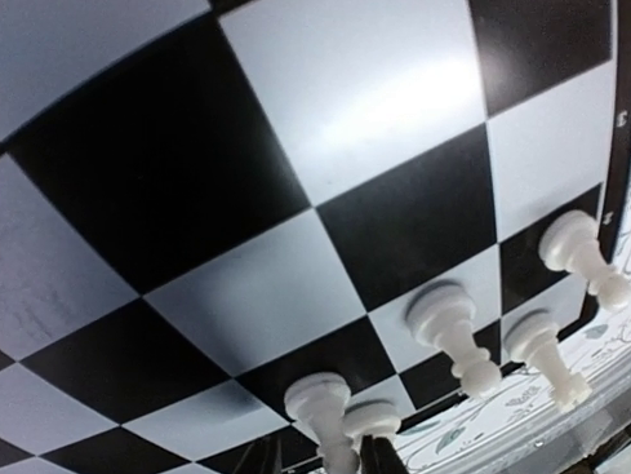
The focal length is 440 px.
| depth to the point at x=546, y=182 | 8.0 centimeters |
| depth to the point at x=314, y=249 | 7.2 centimeters |
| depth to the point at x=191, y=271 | 6.8 centimeters |
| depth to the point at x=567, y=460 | 52.2 centimeters |
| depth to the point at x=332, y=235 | 7.2 centimeters |
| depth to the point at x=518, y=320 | 11.4 centimeters |
